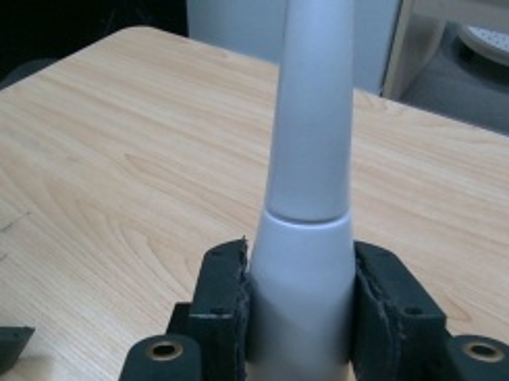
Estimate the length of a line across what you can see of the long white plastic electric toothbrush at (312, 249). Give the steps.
Real size ≈ 1.9 cm
Opposite edges: (255, 248), (352, 251)
Size in the image = √((352 - 255)² + (251 - 248)²) = 97 px
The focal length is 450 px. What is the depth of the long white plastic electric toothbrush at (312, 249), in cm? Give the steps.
Distance = focal length × real size / size in the image = 450 × 1.9 / 97 = 8.8 cm
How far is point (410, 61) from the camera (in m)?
1.466
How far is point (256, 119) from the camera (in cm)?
36.8
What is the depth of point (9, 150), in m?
0.340
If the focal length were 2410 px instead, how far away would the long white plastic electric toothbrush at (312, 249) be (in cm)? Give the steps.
Distance = focal length × real size / size in the image = 2410 × 1.9 / 97 = 47.2 cm
